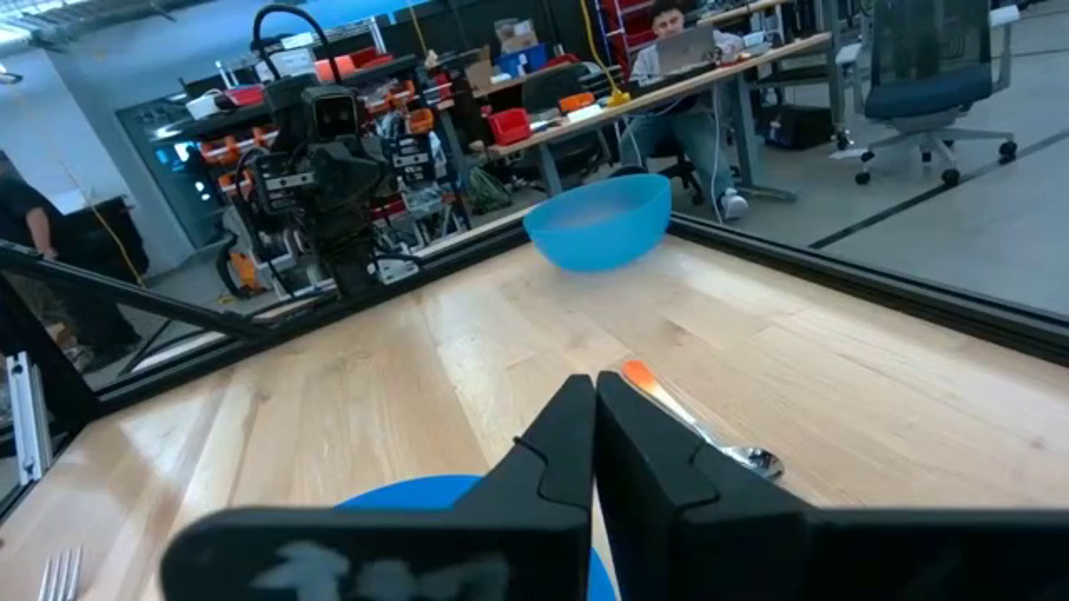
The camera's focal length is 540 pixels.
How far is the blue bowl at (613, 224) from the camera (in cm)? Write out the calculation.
True size ≈ 15.1 cm
Opposite edges: (535, 244), (670, 207)
Apparent size = √((670 - 535)² + (244 - 207)²) = 140 px
Distance = focal length · true size / apparent size = 540 · 15.1 / 140 = 58.2 cm
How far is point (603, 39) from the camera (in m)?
3.46
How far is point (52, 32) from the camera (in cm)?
420.1
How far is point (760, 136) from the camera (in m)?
3.70
